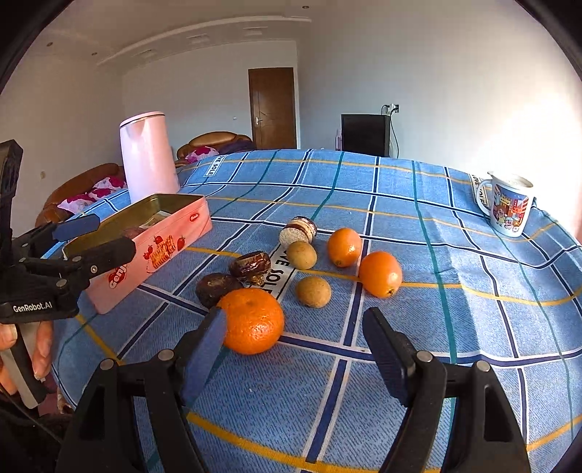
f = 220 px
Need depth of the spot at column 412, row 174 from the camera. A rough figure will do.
~38 cm
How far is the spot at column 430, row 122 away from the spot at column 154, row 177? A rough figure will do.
~150 cm
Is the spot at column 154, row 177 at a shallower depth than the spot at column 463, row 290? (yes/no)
No
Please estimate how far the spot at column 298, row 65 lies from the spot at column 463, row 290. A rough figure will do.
~472 cm
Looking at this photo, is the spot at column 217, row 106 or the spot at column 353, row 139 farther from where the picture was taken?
The spot at column 217, row 106
